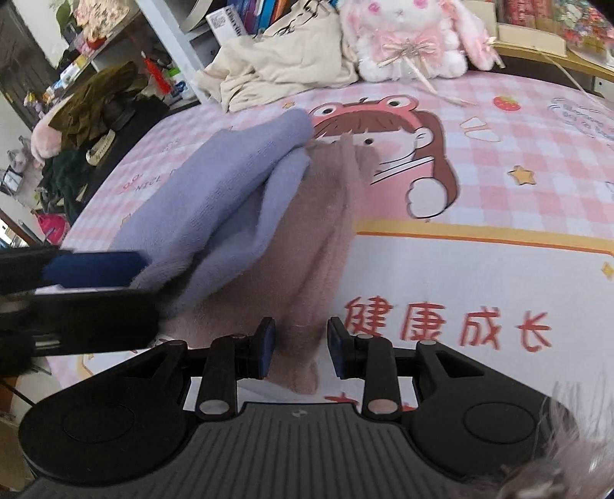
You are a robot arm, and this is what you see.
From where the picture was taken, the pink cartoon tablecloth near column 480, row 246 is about 0.169 m away.
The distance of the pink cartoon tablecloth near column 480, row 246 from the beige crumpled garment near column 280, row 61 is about 0.411 m.
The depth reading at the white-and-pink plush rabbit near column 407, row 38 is 0.268 m.
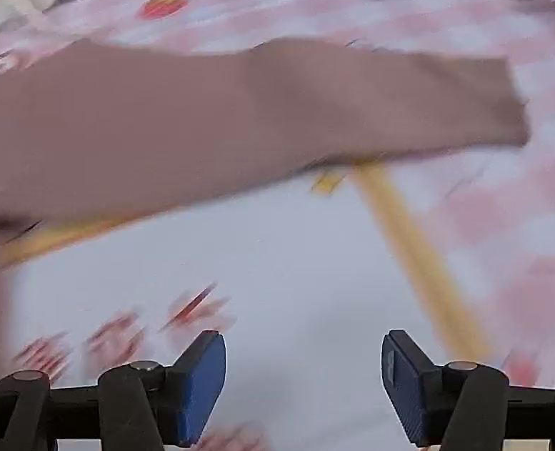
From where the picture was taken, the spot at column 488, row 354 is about 0.195 m away.
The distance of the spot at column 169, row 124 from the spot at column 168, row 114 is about 0.007 m.
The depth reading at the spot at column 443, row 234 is 0.232 m.
